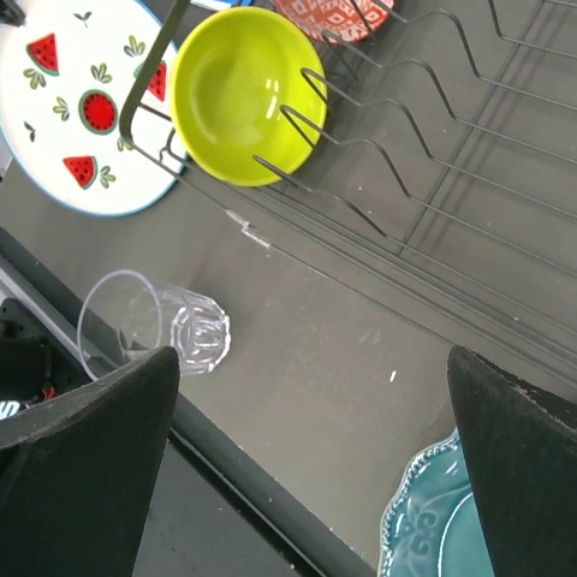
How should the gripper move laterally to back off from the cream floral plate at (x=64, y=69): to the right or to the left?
right
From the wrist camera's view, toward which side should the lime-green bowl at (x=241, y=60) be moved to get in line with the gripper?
right
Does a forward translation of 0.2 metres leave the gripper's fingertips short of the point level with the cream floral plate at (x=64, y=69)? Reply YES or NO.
YES.
